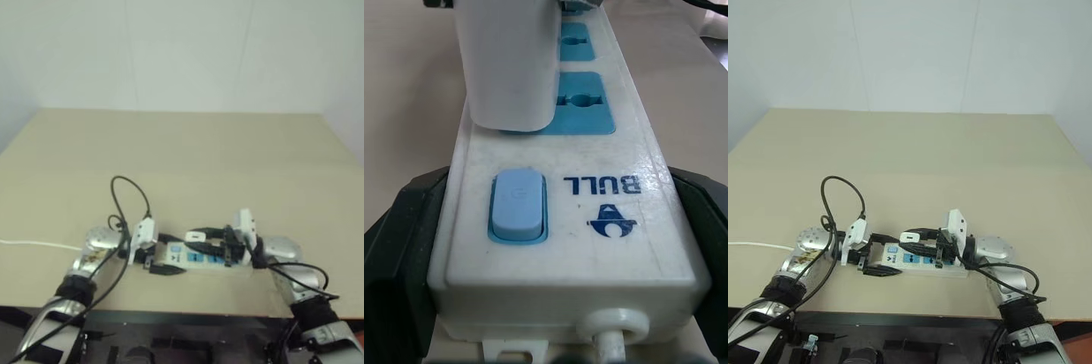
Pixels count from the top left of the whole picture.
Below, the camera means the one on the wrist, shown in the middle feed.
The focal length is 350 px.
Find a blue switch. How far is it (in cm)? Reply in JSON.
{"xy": [518, 204], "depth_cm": 7.8}
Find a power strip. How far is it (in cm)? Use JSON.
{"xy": [590, 232], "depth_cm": 7.7}
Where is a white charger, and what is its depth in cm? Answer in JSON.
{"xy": [505, 36], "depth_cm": 7.6}
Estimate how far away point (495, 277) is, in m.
0.07
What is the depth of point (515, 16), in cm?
7.2
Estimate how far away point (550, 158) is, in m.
0.09
